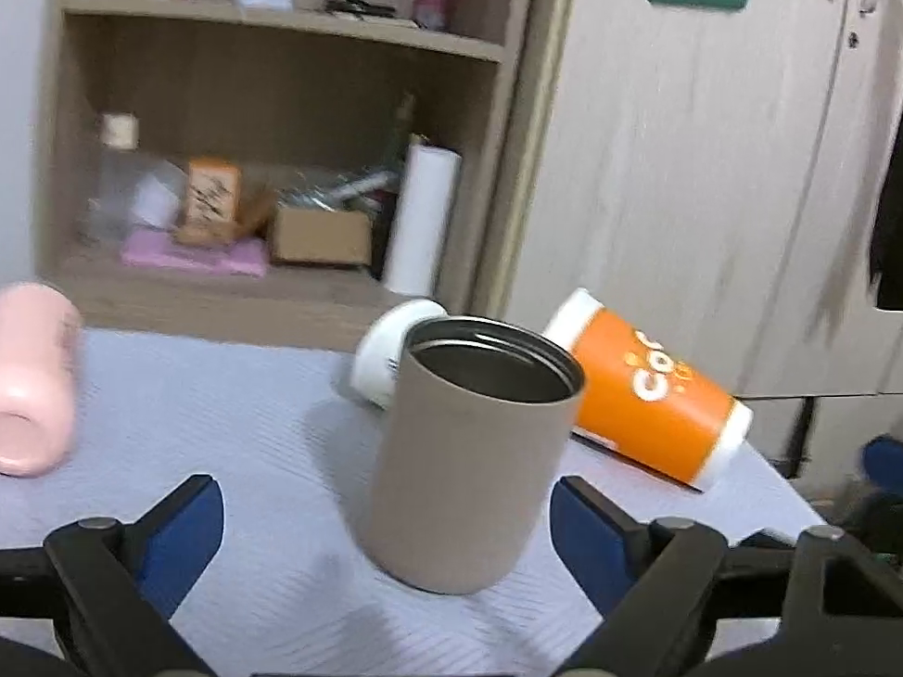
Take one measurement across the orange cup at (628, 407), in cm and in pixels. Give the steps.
True span ≈ 7.0 cm
Edges: (600, 446), (668, 352)
Span in the image = √((668 - 600)² + (446 - 352)²) = 116 px
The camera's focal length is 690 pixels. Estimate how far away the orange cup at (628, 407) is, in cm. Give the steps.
Depth = focal length × true span / span in the image = 690 × 7.0 / 116 = 41.6 cm
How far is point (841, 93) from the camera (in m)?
0.694
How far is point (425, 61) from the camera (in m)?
0.921
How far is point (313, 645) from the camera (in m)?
0.245
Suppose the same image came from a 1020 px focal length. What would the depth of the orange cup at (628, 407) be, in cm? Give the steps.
Depth = focal length × true span / span in the image = 1020 × 7.0 / 116 = 61.6 cm
